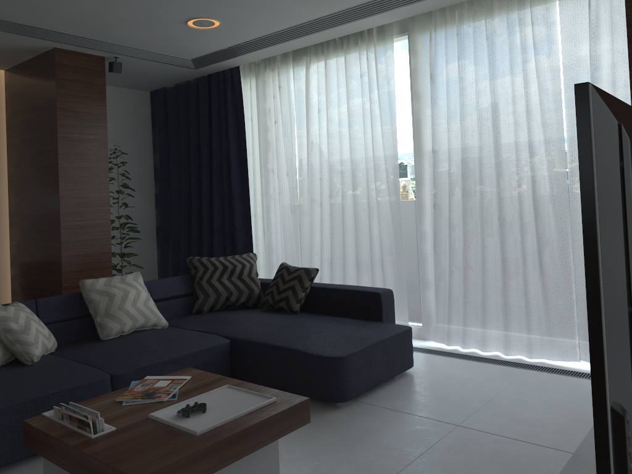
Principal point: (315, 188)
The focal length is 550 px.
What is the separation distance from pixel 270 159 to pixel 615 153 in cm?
476

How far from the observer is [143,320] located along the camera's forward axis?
3.68 metres

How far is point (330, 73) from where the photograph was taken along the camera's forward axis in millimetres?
4856

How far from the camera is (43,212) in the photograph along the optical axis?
476cm

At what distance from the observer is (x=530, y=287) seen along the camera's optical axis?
12.2 ft

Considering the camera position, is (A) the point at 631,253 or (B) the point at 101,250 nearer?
(A) the point at 631,253

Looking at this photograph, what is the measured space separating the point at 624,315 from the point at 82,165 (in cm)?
470

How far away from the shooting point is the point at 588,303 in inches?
28.8

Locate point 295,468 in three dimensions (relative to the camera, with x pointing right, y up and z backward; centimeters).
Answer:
(-9, -121, -235)

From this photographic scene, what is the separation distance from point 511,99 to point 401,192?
1.19 meters

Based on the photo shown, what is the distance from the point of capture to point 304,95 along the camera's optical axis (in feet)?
16.7

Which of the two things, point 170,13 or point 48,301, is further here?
point 170,13

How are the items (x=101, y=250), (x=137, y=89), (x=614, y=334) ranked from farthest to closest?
(x=137, y=89)
(x=101, y=250)
(x=614, y=334)

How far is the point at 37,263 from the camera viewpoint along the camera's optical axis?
4843 mm

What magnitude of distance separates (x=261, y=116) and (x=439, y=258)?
7.57 feet

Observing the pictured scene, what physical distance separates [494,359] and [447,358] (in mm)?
317

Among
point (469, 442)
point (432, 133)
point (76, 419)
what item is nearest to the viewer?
point (76, 419)

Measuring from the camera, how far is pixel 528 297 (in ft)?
12.2

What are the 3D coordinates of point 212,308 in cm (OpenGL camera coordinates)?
(-81, -94, -427)

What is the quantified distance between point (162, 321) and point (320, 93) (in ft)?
7.90

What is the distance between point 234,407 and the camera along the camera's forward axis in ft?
7.12

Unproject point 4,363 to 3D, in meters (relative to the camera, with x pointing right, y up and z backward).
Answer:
(-1.71, -0.96, -3.00)

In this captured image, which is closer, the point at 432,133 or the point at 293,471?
the point at 293,471
